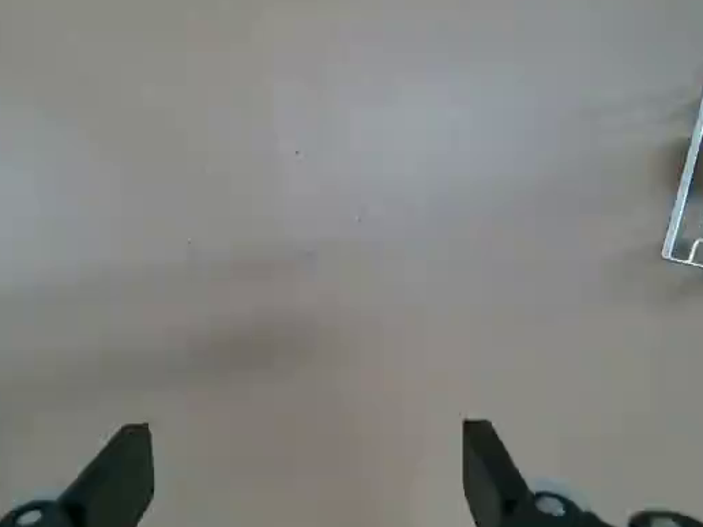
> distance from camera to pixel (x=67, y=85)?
Pixel (x=67, y=85) is at a depth of 22.0 inches.
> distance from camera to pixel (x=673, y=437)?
Pixel (x=673, y=437) is at a depth of 25.2 inches.
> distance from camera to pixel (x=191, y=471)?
Pixel (x=191, y=471) is at a depth of 24.6 inches.
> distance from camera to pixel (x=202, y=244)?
Pixel (x=202, y=244) is at a depth of 23.1 inches.
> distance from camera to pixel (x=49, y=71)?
Pixel (x=49, y=71) is at a depth of 21.9 inches.
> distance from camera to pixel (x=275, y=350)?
Pixel (x=275, y=350) is at a depth of 23.9 inches.
